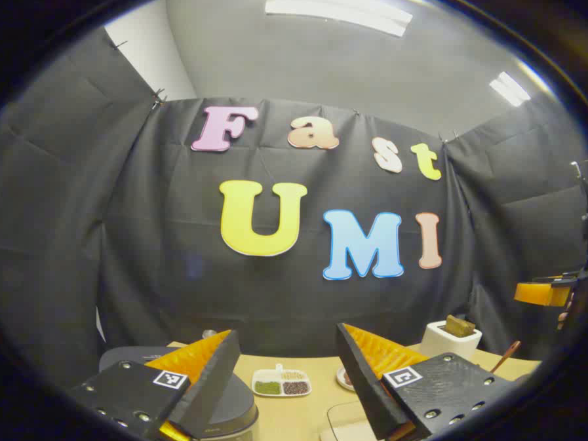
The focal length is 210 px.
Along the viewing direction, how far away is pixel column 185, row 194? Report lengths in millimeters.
809 millimeters
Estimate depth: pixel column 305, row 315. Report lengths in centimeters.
76.8 centimeters
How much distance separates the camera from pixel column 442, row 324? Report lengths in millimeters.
546 millimeters
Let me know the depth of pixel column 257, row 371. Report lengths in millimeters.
533 millimeters
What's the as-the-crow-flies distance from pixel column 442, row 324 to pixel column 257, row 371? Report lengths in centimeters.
70.8 centimeters
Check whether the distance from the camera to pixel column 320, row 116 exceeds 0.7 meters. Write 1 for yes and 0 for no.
1
